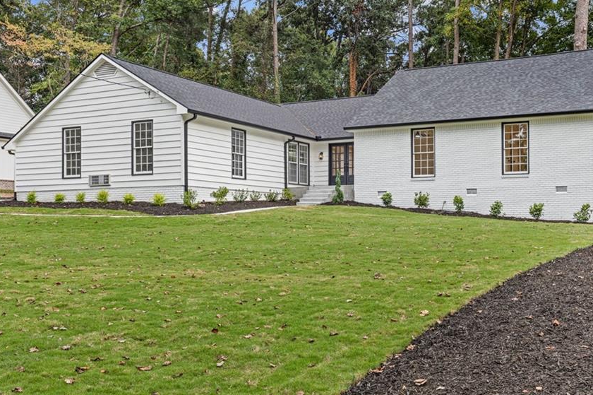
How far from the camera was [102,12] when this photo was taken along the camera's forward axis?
40588 mm

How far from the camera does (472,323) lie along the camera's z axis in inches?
265

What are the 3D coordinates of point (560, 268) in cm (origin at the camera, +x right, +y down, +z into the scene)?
(389, 105, 888)

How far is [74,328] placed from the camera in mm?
7202

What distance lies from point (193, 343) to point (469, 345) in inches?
115

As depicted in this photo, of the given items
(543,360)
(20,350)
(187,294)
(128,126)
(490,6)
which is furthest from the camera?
(490,6)

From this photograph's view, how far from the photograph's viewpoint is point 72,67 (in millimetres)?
39029

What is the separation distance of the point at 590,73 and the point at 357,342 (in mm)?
17965

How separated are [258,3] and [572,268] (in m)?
37.8

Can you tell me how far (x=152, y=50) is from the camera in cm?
4149

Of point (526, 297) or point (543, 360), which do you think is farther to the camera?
point (526, 297)

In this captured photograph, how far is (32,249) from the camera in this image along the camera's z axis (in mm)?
11969

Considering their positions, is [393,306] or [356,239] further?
[356,239]

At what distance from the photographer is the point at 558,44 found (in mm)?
34501

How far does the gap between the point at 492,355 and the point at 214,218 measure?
11.2 metres

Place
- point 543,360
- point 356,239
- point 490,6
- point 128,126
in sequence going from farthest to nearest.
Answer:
1. point 490,6
2. point 128,126
3. point 356,239
4. point 543,360

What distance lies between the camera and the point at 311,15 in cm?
4281

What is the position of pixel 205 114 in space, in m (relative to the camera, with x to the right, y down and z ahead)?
(-2.97, -2.71, 19.94)

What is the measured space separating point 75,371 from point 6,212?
14182mm

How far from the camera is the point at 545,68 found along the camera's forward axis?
2215 cm

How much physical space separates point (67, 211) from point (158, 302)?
11.5m

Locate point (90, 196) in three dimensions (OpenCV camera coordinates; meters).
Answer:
(-7.15, -0.02, 21.40)

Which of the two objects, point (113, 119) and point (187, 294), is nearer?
point (187, 294)
